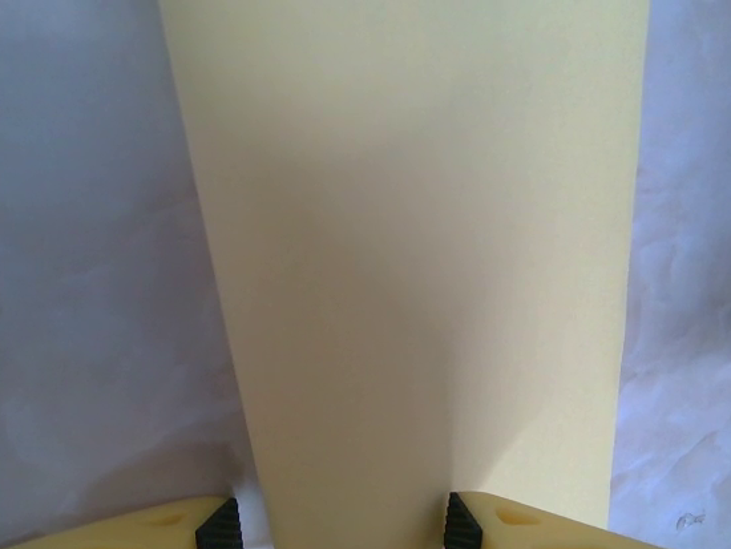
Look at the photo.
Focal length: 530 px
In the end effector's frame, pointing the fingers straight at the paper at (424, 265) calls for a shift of 0.015 metres to the right and 0.040 metres up.
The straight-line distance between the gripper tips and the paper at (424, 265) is 0.047 metres.
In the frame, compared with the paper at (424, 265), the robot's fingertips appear lower.
